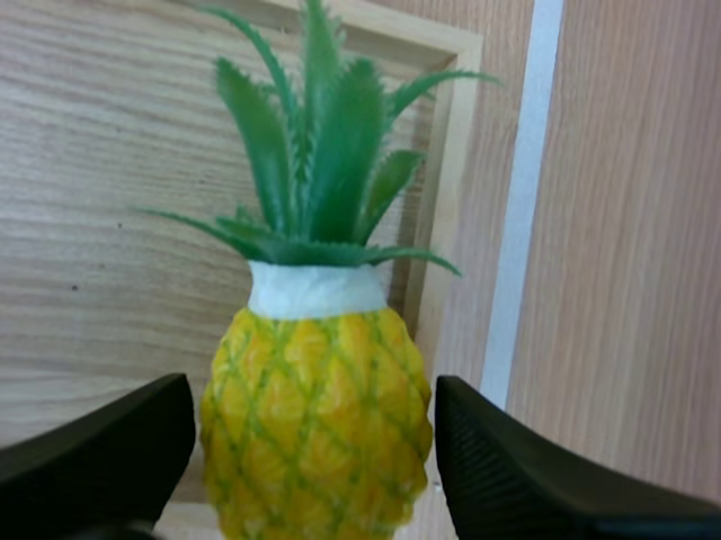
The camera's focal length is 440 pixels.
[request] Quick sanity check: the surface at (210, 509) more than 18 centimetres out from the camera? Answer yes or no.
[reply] No.
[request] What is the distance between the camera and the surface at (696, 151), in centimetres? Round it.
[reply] I'd say 18 centimetres.
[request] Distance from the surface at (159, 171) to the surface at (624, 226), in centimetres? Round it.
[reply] Roughly 17 centimetres.
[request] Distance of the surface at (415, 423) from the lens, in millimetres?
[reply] I'd say 100 millimetres.
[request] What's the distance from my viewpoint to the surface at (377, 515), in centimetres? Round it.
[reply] Approximately 9 centimetres.
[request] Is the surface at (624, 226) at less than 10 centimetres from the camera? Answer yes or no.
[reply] No.
